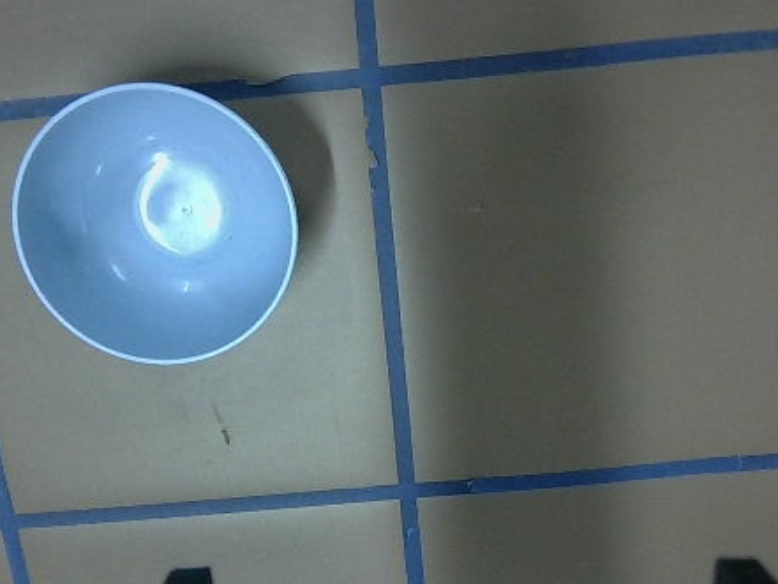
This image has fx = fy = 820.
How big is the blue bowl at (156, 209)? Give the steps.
Actual size ≈ 13.3 cm
Edge pixels: (14, 223), (295, 223)
Apparent size = 295 - 14 = 281 px
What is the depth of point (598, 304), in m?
0.454
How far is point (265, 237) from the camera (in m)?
0.423
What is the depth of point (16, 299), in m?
0.457
